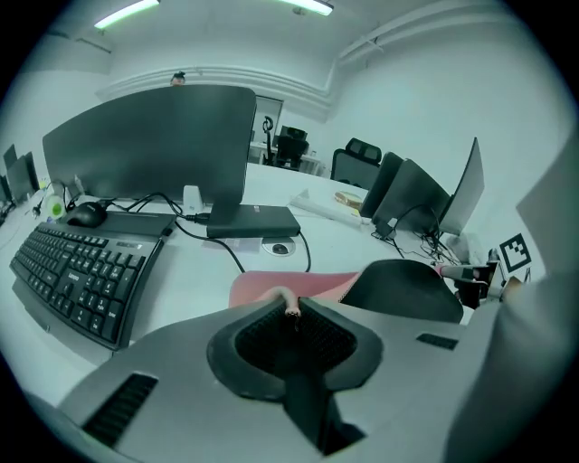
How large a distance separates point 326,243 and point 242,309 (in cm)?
24.7

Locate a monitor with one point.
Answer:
(153,146)

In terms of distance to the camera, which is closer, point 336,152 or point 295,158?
point 336,152

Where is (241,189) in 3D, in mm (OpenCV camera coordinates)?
(-106, -89, 277)

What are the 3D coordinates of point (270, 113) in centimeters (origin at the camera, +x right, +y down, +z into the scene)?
(-43.8, -255.7, 240.8)

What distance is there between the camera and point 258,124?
2.509 m

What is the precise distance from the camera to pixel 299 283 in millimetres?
192

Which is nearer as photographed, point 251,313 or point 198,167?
point 251,313

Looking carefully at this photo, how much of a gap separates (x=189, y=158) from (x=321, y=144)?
329.1 cm

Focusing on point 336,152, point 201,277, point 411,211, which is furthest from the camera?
point 336,152

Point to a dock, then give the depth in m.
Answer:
(253, 221), 0.257 m

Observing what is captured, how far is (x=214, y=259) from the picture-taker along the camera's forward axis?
7.61 inches

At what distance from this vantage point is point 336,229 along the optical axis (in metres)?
0.364

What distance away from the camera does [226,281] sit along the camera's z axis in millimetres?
170

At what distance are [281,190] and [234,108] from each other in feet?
1.091

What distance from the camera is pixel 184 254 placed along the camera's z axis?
0.592 feet

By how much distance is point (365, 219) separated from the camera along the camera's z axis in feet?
1.519

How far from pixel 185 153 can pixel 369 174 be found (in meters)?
1.448

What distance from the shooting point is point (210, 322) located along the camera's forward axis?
0.063m
